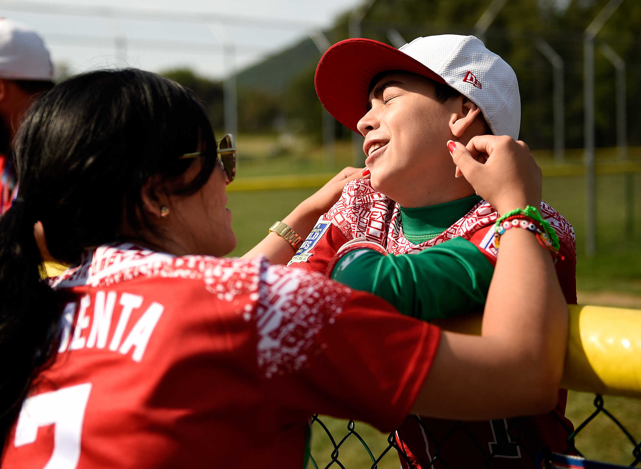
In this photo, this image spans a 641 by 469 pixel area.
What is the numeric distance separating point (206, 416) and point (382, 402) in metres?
0.29

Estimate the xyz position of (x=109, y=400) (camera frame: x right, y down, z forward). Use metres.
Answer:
(-0.34, 0.27, 0.87)

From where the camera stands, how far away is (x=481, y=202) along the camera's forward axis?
4.89 ft

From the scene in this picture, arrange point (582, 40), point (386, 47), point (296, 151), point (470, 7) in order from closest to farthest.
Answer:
point (386, 47), point (582, 40), point (296, 151), point (470, 7)

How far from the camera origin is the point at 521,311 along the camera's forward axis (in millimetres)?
945

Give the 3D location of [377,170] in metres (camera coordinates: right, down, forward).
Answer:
(0.16, -0.18, 1.50)

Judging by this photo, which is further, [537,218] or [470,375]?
[537,218]

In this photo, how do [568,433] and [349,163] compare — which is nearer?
[568,433]

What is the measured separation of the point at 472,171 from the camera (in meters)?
1.19

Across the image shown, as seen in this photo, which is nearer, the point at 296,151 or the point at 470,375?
the point at 470,375

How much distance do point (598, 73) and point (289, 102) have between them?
42.7 ft

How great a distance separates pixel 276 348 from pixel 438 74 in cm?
93

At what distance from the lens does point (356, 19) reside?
7227 millimetres

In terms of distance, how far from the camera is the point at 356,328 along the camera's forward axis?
34.8 inches

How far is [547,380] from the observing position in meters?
0.94

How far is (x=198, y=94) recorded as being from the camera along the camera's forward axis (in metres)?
1.32

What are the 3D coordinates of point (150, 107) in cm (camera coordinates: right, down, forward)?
(-33, -25, 104)

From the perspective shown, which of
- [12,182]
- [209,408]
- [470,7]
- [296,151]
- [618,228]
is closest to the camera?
[209,408]

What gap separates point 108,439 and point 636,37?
3021cm

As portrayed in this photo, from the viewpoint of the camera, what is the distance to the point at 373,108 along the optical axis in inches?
62.9

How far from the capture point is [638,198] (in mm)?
12250

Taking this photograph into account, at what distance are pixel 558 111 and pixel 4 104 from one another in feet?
51.9

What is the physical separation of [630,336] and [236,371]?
2.27 feet
